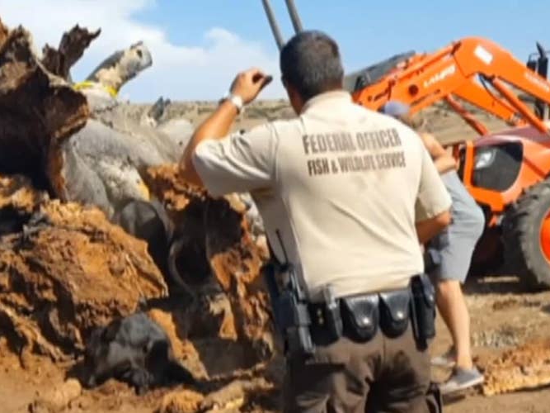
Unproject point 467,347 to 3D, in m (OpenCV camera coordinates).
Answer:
(1.03, 0.75, 6.80)

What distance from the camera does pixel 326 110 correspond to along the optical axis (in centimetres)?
397

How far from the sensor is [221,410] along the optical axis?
6765mm

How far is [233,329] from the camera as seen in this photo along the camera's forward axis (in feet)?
27.6

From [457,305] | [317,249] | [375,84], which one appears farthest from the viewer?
[375,84]

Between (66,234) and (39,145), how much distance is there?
761mm

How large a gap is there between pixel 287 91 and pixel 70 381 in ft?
13.2

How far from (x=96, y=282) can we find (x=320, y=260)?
425 cm

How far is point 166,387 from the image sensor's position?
752 centimetres

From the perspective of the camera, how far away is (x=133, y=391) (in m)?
7.52

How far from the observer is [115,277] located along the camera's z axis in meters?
8.10

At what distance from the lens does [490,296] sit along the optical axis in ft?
35.6

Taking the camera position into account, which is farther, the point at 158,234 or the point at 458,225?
the point at 158,234

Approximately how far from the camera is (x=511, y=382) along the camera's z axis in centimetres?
687

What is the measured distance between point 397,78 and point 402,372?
674 centimetres

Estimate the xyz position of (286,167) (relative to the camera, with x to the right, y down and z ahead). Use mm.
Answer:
(36, -121, 3910)

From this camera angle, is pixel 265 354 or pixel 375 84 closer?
pixel 265 354

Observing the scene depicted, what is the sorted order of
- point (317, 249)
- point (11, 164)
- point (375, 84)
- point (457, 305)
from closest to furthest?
point (317, 249) < point (457, 305) < point (11, 164) < point (375, 84)

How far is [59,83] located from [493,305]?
4.22m

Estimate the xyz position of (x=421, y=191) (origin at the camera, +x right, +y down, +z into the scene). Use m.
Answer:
(0.48, -0.05, 4.18)

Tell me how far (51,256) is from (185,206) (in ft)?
3.10

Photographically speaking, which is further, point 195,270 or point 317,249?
point 195,270

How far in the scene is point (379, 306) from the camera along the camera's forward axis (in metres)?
3.92
